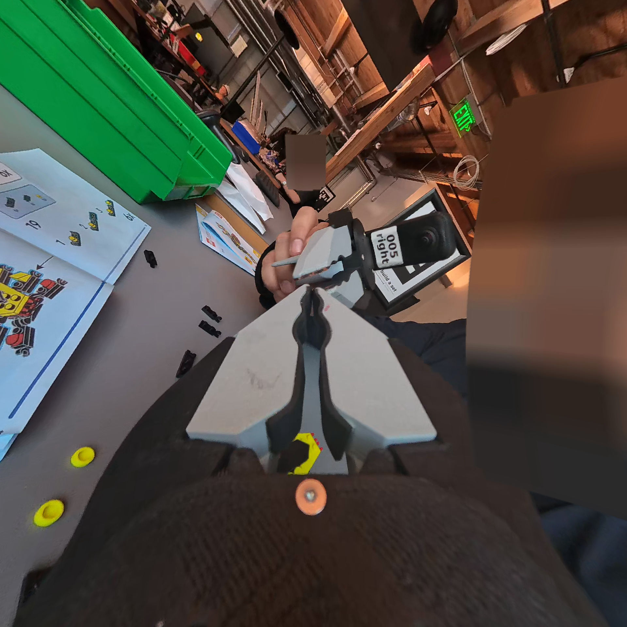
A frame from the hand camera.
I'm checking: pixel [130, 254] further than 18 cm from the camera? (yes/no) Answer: yes
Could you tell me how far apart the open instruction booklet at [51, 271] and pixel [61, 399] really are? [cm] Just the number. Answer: 7.3
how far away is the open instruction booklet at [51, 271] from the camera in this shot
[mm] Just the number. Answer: 149
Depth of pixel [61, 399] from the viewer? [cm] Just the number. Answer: 13.1
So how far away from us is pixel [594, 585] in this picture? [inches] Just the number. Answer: 8.3
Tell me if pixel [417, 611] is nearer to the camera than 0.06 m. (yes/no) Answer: yes
